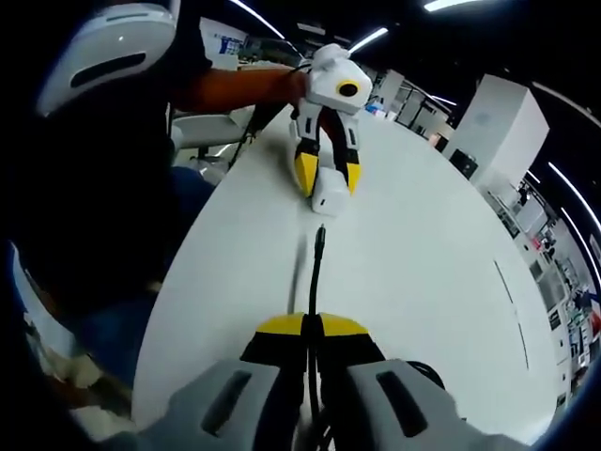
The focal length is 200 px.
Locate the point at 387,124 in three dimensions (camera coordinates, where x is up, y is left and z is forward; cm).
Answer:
(65.3, -48.7, 108.3)

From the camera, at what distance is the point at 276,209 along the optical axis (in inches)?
8.12

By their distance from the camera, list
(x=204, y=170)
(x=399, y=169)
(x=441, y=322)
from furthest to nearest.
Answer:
(x=204, y=170), (x=399, y=169), (x=441, y=322)

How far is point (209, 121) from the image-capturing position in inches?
42.75

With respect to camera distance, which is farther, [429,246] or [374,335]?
[429,246]

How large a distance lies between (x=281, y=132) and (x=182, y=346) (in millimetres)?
391

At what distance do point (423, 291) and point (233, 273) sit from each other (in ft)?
0.642

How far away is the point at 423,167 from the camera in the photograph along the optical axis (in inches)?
23.59

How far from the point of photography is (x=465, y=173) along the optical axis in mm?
1963

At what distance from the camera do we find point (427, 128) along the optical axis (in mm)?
4988

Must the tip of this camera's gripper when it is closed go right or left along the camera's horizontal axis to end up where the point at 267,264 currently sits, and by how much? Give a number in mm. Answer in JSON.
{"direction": "left", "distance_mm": 48}

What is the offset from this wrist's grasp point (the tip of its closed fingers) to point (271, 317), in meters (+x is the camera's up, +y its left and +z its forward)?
(-0.009, 0.039, -0.001)

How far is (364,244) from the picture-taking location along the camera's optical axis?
212 mm

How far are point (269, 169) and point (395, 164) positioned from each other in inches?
14.32

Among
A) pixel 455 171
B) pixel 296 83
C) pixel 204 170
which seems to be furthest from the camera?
pixel 204 170

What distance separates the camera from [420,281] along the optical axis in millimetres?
199

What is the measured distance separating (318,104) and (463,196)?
0.668m

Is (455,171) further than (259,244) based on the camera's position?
Yes

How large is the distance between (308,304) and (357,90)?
0.241 m

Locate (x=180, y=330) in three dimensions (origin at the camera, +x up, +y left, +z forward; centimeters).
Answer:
(-6.9, 8.6, 9.5)

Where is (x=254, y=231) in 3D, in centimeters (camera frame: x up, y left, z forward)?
(-0.5, 5.2, 17.6)

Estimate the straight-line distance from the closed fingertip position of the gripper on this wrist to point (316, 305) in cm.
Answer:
1.9

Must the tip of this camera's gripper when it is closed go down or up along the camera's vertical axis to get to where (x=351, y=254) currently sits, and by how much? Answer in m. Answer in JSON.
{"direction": "up", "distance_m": 0.027}

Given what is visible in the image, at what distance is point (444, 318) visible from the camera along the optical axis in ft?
0.556

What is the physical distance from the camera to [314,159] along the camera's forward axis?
0.228 metres

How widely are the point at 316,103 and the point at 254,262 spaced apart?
213mm

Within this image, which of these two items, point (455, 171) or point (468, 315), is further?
point (455, 171)
